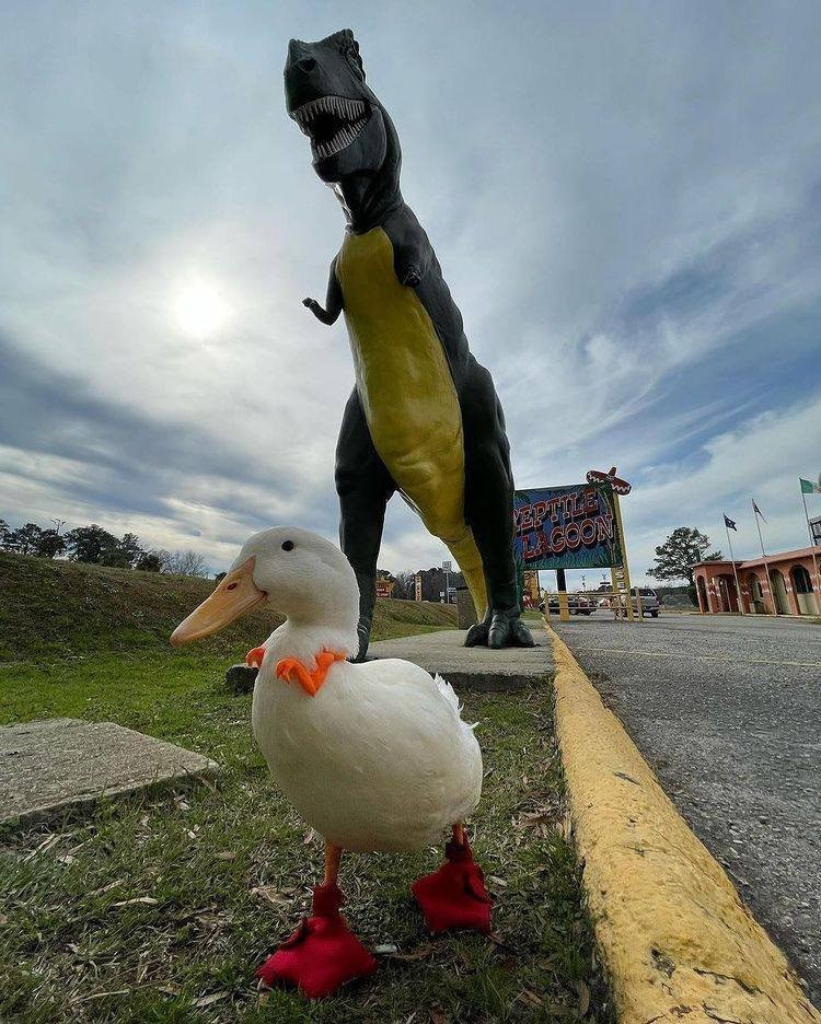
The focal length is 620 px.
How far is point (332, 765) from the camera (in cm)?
61.9
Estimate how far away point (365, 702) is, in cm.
63.2
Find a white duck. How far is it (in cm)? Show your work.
Pixel: (348, 743)
Edge pixels: (279, 526), (434, 930)
Size in pixels = √((434 - 279)² + (930 - 526)²) = 433 px
True size ≈ 45.0 cm
Distance from the camera = focal length · true size / size in pixels = 620 · 45.0 / 433 = 64.4 cm
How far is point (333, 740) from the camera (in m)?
0.616
